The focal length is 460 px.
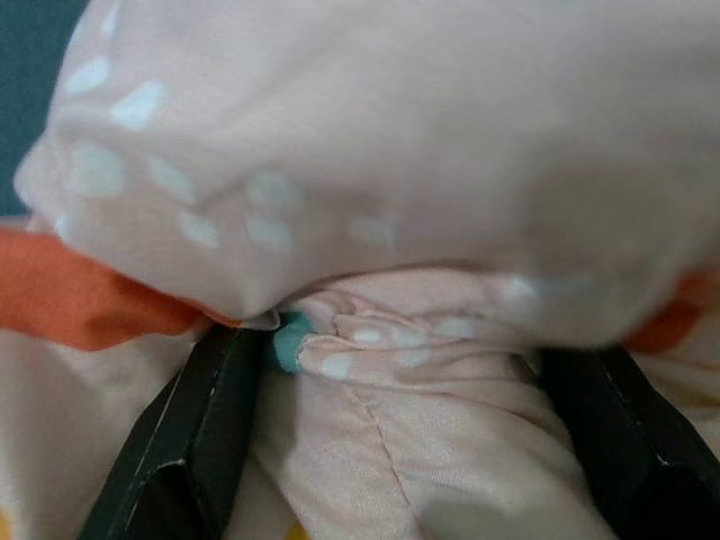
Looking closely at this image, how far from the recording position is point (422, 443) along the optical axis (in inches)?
3.09

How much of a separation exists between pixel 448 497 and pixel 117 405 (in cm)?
5.8

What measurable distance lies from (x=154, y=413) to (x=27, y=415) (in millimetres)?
19

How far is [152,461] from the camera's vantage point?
63 mm

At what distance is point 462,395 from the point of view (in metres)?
0.077

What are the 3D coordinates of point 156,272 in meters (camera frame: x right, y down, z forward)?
(-0.032, 0.002, 0.073)

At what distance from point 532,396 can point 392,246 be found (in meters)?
0.036

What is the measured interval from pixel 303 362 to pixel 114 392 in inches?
1.30

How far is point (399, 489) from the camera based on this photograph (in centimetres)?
7.8

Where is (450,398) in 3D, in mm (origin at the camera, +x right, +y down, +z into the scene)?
(15, 23, 78)

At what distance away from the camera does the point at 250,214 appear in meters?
0.070

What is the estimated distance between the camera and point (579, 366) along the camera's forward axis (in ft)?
0.249

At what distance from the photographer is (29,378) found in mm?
72

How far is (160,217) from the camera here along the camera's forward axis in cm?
6.4

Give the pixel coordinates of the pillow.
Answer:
(383, 169)
